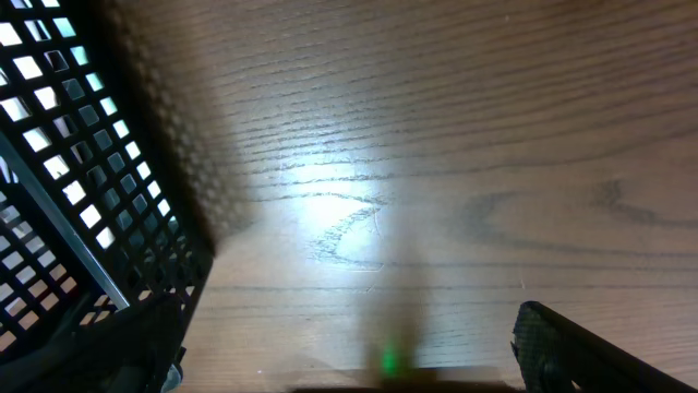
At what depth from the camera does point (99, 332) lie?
0.233ft

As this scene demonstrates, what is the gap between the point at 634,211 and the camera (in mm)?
204

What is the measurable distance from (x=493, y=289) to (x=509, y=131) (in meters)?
0.117

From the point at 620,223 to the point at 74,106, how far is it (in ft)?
0.965

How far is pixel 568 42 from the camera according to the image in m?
0.164

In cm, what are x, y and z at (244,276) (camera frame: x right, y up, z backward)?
(-7.5, -6.1, -26.3)

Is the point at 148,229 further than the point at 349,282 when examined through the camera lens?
No

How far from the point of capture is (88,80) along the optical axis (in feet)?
0.544

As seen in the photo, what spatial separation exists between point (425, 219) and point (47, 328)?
250 mm

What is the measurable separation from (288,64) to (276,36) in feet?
0.047

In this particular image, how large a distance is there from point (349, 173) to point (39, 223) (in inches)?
8.12

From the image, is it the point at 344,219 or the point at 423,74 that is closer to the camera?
the point at 423,74

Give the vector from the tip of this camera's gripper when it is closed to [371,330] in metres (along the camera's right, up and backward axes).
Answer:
(0.020, -0.072, -0.185)

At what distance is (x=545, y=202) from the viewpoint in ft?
0.681

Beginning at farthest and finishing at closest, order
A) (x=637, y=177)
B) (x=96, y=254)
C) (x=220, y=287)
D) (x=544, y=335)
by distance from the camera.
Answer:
(x=220, y=287) → (x=637, y=177) → (x=96, y=254) → (x=544, y=335)

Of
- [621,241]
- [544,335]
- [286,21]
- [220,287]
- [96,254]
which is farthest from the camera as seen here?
[220,287]

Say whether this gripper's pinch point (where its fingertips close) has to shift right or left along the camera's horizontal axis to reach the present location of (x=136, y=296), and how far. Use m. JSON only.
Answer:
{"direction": "left", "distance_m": 0.098}

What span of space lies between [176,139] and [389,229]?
0.142 m

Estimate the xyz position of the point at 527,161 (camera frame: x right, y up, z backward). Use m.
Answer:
(0.101, 0.019, -0.195)

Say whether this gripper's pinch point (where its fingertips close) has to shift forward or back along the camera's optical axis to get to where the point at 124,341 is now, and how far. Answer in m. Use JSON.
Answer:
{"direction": "back", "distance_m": 0.021}

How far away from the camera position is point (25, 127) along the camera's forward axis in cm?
13.1

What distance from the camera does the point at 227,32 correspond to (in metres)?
0.176

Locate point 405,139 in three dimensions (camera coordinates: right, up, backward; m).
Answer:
(0.033, 0.031, -0.196)

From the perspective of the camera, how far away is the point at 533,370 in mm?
86

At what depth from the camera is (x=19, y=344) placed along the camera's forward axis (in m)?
0.208

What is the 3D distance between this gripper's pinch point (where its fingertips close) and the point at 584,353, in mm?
54

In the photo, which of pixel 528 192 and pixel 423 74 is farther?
pixel 528 192
